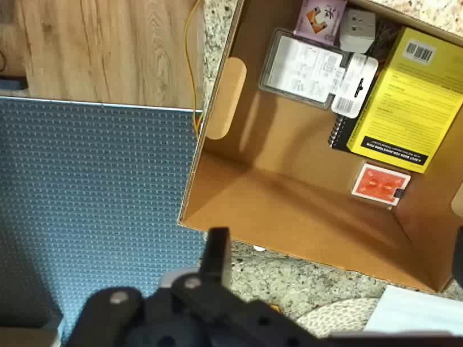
[request] If pixels are streamed from the bottom row upward, does the red card pack arrive after the yellow book?
[reply] no
[request] Is a small rightward camera yaw a good way to centre the yellow book?
[reply] yes
